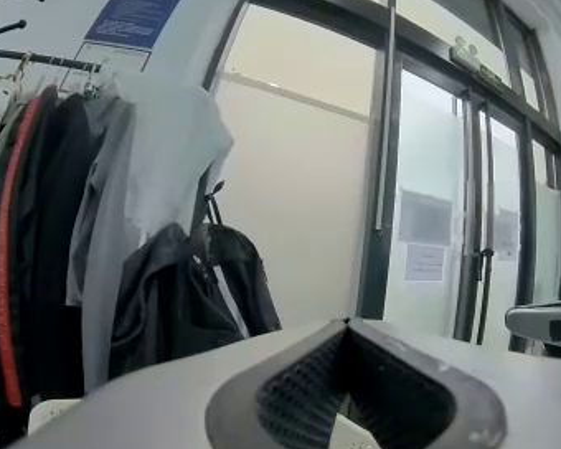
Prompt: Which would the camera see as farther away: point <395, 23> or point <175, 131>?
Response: point <395, 23>

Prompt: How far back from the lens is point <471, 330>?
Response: 1.31 m

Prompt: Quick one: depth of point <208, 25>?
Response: 0.81 m

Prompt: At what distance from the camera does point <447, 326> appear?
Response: 1.34 m

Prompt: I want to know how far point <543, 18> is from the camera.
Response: 1.52 m

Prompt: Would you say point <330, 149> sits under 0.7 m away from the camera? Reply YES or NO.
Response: NO

